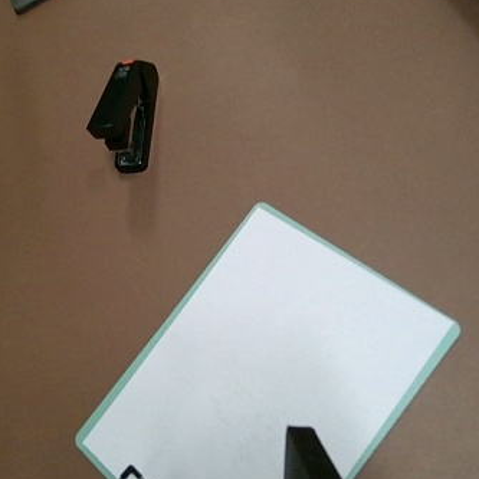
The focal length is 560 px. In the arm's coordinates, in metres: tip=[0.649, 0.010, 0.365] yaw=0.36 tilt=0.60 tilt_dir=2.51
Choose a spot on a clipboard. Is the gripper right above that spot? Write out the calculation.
Clipboard: at (289, 334)
Going straight down, the gripper lands at: (299, 447)
Offset right in the image ≈ 0.001 m
Offset up in the image ≈ 0.100 m
Image right, in the arm's axes = (cos(yaw), sin(yaw)) = (cos(0.36), sin(0.36)) = (0.936, 0.352)
Image up, in the arm's axes = (-sin(yaw), cos(yaw)) = (-0.352, 0.936)
Move = offset right * image right + offset up * image up = 0.001 * (0.936, 0.352) + 0.100 * (-0.352, 0.936) = (-0.034, 0.094) m
Goal = tip + move = (0.649, 0.010) + (-0.034, 0.094) = (0.615, 0.104) m
Length of the move = sqrt((-0.034)^2 + 0.094^2) = 0.100 m
Lined up (within 0.02 m)? 0.100 >= 0.02, so no
